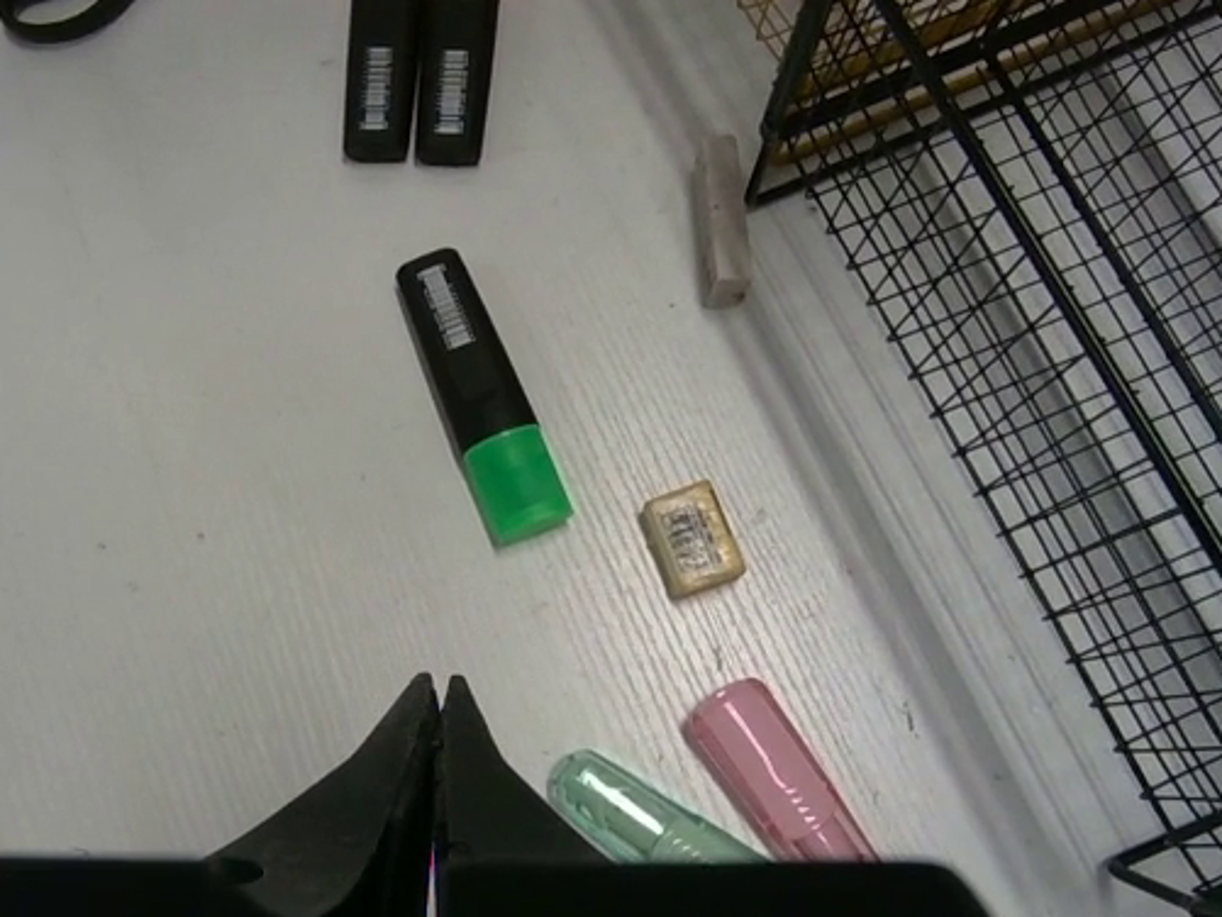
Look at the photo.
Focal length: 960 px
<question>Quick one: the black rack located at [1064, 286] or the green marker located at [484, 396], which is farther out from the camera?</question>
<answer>The green marker is further.</answer>
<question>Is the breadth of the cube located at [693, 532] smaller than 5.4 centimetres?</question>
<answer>Yes</answer>
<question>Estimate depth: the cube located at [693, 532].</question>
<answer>30.0 centimetres or so.</answer>
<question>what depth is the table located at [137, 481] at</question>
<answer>The camera is 33.3 centimetres from the table located at [137, 481].</answer>
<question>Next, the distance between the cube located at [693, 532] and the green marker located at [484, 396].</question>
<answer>Roughly 8.1 centimetres.</answer>
